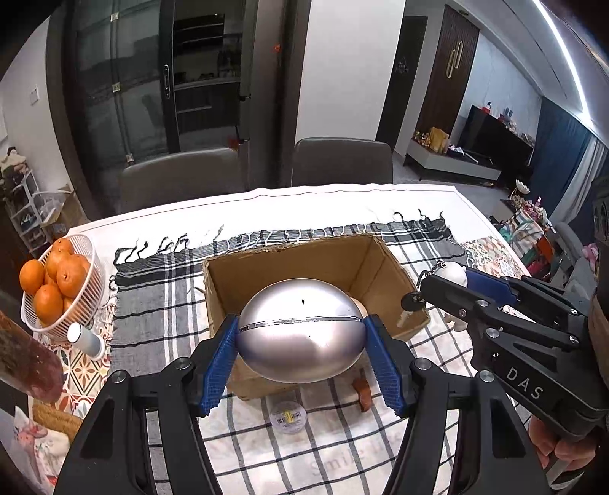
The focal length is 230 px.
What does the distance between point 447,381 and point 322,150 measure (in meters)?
0.712

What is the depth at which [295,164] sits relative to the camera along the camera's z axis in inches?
26.02

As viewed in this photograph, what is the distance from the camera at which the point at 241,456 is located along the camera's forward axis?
22.8cm

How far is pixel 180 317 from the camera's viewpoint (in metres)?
0.355

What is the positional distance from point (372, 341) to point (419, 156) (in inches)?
112.55

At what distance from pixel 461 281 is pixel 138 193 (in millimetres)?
709

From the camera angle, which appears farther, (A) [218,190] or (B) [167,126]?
(B) [167,126]

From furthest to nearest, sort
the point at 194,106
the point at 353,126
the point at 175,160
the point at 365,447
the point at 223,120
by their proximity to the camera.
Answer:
1. the point at 223,120
2. the point at 194,106
3. the point at 353,126
4. the point at 175,160
5. the point at 365,447

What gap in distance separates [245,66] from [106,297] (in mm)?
1451

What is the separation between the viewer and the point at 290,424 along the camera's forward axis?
0.256 meters

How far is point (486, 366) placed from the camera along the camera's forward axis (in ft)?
0.208

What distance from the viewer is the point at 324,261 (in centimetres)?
32.6

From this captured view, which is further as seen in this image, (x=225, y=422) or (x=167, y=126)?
(x=167, y=126)

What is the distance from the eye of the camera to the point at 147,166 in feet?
1.636

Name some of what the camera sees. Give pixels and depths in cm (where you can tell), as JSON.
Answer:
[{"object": "open cardboard box", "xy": [305, 262], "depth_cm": 31.6}, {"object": "silver egg-shaped shell", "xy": [300, 334], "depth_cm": 9.7}, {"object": "small clear round lid", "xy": [287, 416]}]

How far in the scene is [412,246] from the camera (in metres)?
0.532

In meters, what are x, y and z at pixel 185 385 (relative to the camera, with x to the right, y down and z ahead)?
(-0.042, 0.046, 0.068)

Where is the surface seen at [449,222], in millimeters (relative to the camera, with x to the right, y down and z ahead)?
(473, -117, 635)
